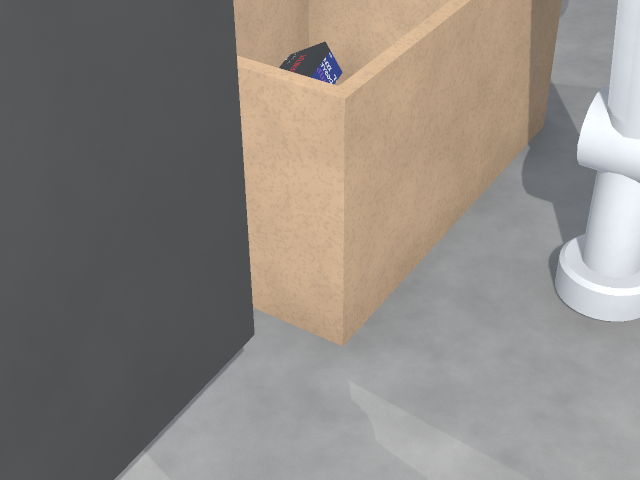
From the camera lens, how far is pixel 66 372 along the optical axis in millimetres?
438

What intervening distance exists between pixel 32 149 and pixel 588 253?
0.535m

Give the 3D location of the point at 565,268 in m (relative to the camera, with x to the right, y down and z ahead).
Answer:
(0.199, 0.023, 0.808)

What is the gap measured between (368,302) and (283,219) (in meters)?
0.107

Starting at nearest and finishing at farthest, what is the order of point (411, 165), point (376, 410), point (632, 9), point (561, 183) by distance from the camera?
point (632, 9) < point (376, 410) < point (411, 165) < point (561, 183)

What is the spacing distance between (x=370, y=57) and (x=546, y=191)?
27.6cm

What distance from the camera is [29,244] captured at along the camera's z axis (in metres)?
0.392

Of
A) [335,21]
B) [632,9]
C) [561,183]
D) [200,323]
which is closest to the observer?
[200,323]

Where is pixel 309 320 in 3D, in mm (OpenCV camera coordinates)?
(-8, 64, 790)

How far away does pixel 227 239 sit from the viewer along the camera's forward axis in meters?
0.524

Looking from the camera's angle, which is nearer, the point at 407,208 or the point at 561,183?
the point at 407,208

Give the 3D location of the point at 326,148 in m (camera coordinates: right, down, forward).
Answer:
(0.004, -0.063, 0.683)

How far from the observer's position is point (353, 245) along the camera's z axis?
738 millimetres

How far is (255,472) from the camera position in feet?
2.244

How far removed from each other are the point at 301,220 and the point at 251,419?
0.490 feet

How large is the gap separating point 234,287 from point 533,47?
20.04 inches

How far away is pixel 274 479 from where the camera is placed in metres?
0.679

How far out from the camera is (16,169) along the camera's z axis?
372mm

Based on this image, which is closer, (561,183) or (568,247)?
(568,247)

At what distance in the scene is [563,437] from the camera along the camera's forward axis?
0.707 metres

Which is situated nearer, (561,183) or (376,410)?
(376,410)

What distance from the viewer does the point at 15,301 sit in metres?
0.395

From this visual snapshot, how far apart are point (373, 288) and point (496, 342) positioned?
106 millimetres
